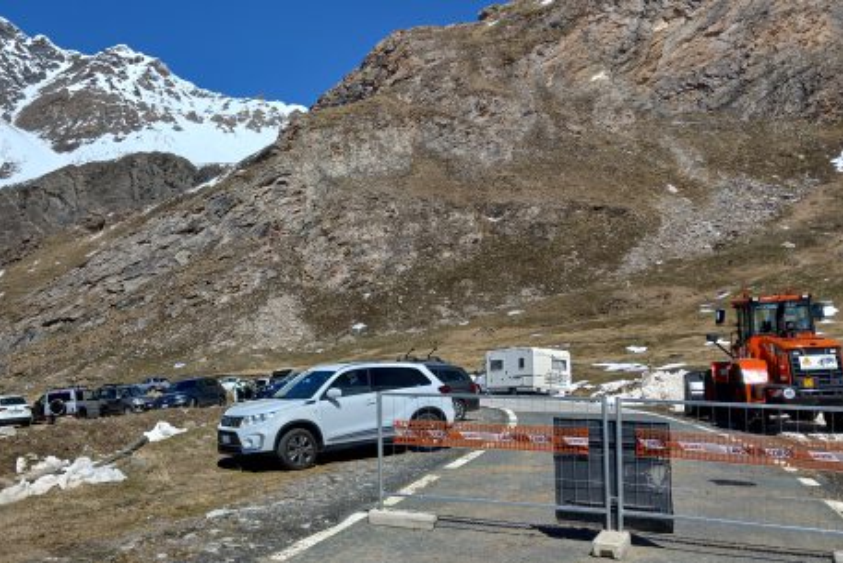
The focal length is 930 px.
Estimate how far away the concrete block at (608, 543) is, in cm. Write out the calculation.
Edges: (591, 544), (631, 544)
True size ~ 39.4 cm
Apparent size = 631 - 591 = 40 px
Distance = focal length * true size / apparent size = 930 * 39.4 / 40 = 916.0 cm
